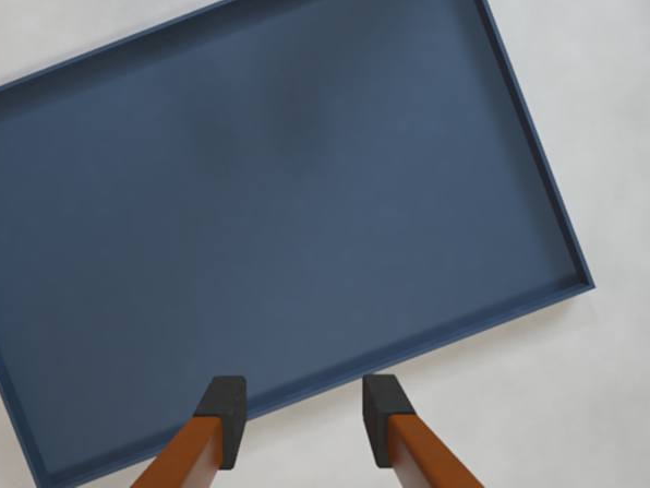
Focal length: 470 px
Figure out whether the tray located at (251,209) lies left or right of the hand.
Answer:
left
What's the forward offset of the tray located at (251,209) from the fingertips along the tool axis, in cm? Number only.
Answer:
12
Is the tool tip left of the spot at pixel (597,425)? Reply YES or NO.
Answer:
YES.
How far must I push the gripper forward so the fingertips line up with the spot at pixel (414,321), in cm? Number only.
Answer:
12
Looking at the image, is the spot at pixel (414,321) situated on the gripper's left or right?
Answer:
right
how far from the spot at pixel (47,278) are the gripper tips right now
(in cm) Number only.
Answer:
18
